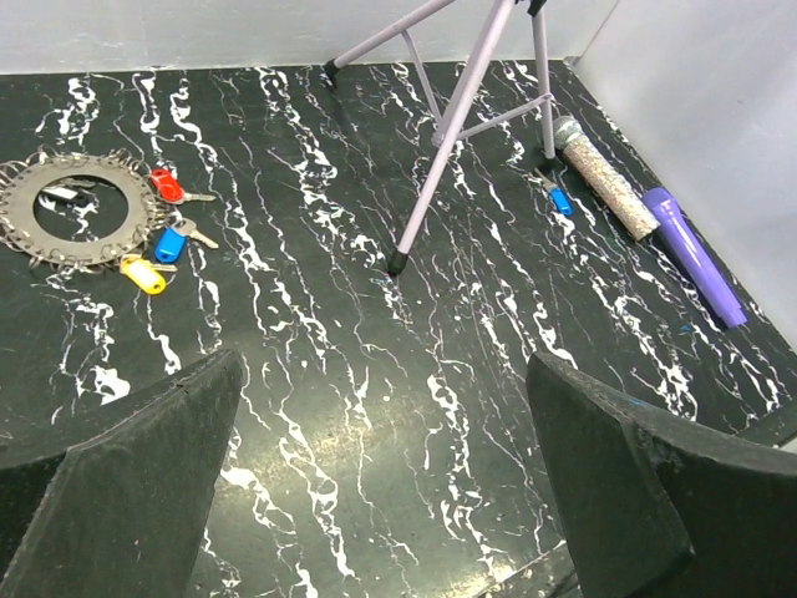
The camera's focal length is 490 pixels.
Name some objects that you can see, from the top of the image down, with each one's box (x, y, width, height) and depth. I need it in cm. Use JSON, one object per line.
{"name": "grey metal tripod", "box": [325, 0, 230, 275], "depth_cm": 51.5}
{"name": "glittery microphone", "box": [554, 117, 105, 123], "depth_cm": 75.6}
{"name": "red key tag", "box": [149, 168, 35, 35], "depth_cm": 54.2}
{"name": "purple tube", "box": [641, 188, 105, 141], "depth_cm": 71.4}
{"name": "blue key tag", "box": [549, 188, 24, 29], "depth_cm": 72.8}
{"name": "blue key tag", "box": [154, 228, 33, 36], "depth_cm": 51.0}
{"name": "yellow key tag", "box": [120, 257, 47, 38], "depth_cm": 48.6}

